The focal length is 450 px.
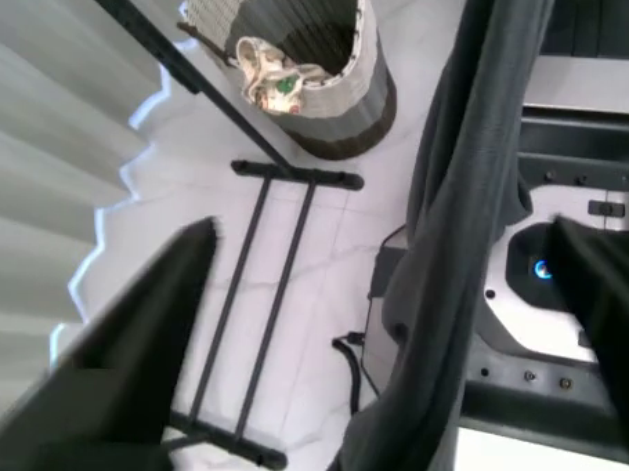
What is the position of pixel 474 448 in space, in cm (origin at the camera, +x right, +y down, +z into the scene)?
(11.3, 15.0, 30.6)

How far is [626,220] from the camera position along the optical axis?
337mm

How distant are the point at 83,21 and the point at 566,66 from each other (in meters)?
1.32

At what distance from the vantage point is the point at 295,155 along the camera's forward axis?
4.284 ft

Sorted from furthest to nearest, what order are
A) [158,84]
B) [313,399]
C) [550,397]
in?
[158,84], [313,399], [550,397]

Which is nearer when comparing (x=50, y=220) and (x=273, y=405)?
(x=273, y=405)

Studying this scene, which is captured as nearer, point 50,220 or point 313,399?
point 313,399

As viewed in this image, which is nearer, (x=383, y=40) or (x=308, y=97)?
(x=308, y=97)

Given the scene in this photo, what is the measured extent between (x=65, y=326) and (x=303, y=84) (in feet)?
3.51

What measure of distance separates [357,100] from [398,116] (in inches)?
13.53

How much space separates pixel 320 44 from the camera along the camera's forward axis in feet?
4.07

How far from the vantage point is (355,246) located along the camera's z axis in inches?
45.71

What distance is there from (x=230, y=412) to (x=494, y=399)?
94.6cm

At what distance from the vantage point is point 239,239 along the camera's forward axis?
1297mm

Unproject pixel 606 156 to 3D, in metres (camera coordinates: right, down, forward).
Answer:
(0.252, -0.068, 0.370)

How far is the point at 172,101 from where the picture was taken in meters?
1.55

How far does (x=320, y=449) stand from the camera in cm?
103.7

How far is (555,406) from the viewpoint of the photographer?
0.32 meters

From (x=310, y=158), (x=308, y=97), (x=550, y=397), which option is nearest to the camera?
(x=550, y=397)

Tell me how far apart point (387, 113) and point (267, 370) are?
720 mm

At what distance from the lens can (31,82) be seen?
1182 millimetres

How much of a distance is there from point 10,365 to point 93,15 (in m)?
1.00

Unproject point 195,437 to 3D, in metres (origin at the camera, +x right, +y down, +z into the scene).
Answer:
(-0.291, 0.501, 1.125)
